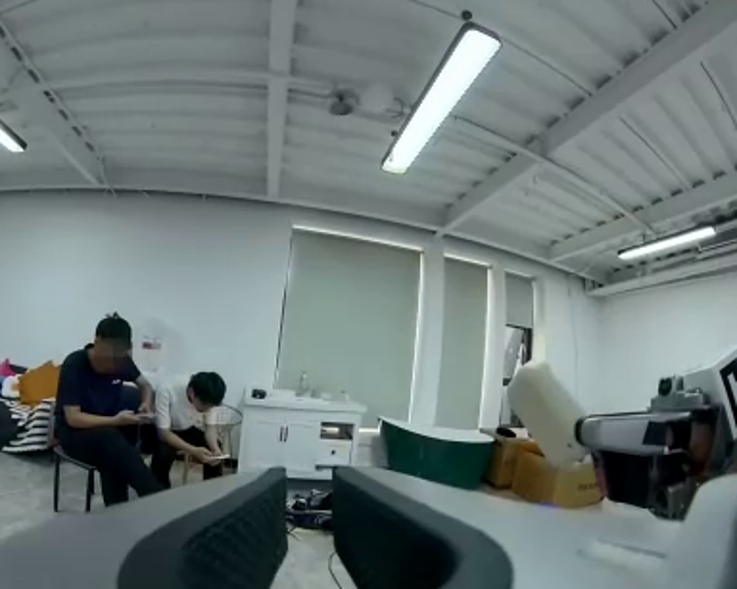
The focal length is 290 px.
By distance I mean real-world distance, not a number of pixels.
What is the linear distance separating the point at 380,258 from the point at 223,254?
1.786m

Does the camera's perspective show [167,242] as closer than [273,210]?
Yes

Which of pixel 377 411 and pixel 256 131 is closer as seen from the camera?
pixel 256 131

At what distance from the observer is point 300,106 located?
6.422 ft

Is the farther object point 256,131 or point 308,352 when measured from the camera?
point 308,352

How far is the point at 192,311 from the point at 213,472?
5.365 ft

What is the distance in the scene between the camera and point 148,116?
5.907 feet

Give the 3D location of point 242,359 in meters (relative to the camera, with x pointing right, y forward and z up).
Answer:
(-1.248, 2.654, -0.646)

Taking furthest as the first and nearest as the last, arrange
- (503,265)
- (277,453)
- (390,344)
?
(503,265)
(390,344)
(277,453)

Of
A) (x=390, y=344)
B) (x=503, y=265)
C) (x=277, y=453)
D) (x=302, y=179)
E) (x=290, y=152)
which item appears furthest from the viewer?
(x=503, y=265)

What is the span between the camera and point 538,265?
168.77 inches

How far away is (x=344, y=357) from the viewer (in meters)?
3.067

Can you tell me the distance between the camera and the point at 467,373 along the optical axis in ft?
11.983

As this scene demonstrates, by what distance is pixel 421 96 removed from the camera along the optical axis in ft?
5.048

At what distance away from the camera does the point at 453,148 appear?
7.914 feet

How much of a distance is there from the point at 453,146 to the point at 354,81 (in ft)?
3.373

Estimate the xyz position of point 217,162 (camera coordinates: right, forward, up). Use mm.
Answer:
(-1442, 2542, 1366)

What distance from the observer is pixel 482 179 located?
9.178 feet

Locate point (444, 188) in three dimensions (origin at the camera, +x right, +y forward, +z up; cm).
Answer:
(81.1, 303.9, 111.3)

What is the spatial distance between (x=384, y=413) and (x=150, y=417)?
2415mm

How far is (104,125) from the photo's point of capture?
1.759m

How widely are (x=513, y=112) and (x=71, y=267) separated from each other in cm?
436.2

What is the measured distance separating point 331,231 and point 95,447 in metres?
2.944
